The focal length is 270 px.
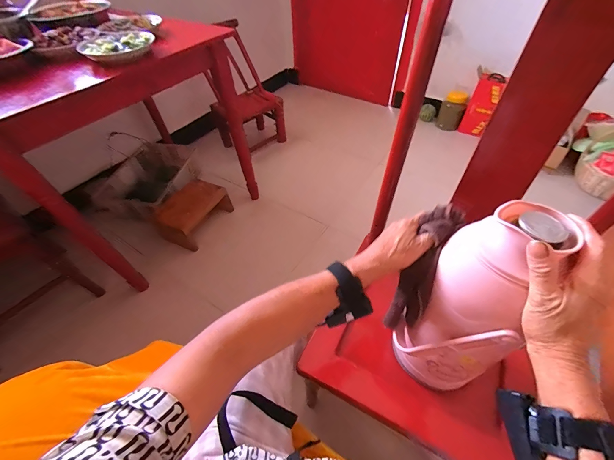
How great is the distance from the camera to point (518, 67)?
41.2 centimetres

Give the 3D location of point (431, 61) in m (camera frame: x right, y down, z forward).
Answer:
(0.201, -0.271, 0.441)

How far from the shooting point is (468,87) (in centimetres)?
188.9

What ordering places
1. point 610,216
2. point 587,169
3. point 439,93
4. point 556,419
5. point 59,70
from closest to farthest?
point 556,419 < point 610,216 < point 59,70 < point 587,169 < point 439,93

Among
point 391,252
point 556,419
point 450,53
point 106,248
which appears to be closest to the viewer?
point 556,419

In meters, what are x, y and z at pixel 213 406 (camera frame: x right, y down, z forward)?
(-0.089, 0.168, 0.259)

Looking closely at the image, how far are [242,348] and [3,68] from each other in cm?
88.2

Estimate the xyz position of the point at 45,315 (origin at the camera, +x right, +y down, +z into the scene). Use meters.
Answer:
(-0.978, 0.322, 1.022)

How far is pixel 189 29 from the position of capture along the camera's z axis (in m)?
0.921

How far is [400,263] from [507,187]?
11.75 inches

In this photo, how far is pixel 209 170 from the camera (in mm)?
1588

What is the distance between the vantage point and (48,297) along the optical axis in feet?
3.328

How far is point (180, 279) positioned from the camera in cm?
123.0

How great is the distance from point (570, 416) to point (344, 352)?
19.57 inches

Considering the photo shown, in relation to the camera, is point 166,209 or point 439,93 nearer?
point 166,209

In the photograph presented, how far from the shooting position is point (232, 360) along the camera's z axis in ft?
0.910

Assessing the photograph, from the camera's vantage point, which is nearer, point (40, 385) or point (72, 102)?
point (40, 385)

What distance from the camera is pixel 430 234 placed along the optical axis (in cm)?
37.7

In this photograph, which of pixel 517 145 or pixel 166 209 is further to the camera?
pixel 166 209

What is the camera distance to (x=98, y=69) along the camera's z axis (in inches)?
28.06

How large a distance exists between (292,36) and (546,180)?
2228mm

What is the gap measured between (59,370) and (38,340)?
81.3 centimetres

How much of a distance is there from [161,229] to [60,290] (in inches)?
16.39
